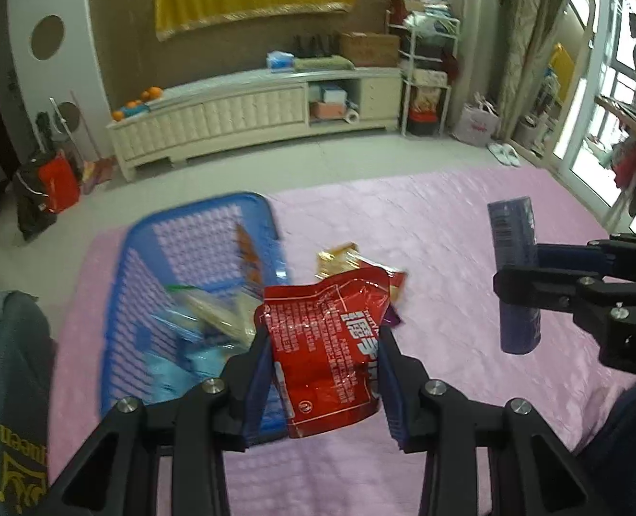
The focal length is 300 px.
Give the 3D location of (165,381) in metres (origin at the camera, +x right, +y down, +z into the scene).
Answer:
(-0.133, 0.108, 0.215)

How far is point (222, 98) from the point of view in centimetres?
126.2

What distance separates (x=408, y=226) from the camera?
0.44 m

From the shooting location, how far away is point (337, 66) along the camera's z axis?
4.335 feet

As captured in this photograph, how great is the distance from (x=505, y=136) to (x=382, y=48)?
1.08 metres

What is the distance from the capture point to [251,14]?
3.795ft

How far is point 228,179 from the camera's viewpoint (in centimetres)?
132.6

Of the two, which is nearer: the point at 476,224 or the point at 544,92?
the point at 476,224

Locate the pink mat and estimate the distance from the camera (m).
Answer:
(462, 220), 0.450 m

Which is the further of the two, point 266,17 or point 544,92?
point 544,92

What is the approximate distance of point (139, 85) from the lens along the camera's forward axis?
130.3 cm

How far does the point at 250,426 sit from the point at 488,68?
83.71 inches

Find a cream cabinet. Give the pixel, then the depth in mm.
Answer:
(251, 110), 1362 mm

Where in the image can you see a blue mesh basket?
(203, 230)

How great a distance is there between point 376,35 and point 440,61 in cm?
40.4

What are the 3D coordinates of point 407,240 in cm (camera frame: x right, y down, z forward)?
(13.3, -2.7, 42.4)

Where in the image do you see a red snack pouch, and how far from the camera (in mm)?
(333, 340), 104 mm

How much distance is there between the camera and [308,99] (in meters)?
1.45

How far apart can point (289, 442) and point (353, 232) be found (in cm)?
30.1

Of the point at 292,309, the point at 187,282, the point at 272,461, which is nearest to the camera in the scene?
the point at 292,309

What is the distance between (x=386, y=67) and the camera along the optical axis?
4.585 feet
